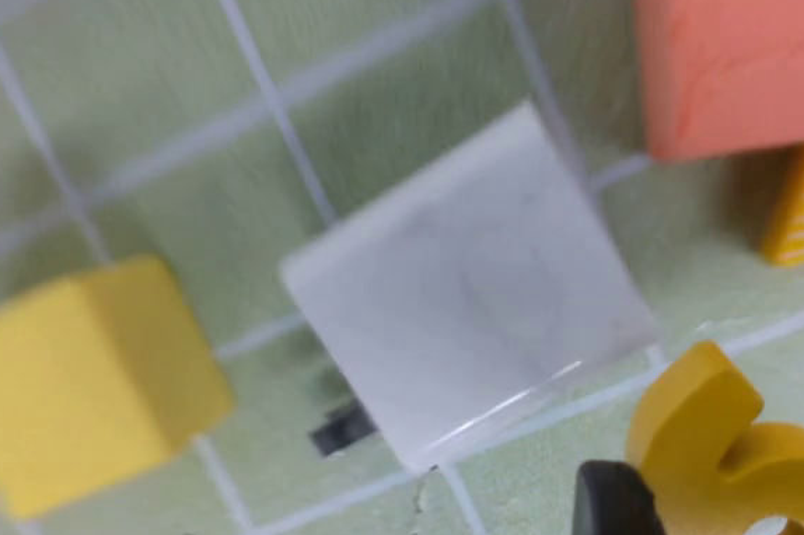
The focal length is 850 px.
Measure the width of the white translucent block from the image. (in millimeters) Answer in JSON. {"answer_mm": 50}
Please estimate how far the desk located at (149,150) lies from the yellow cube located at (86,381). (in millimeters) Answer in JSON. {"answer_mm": 51}
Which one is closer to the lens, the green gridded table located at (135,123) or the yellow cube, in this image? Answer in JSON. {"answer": "yellow cube"}
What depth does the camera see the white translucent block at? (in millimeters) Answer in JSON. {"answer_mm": 141}
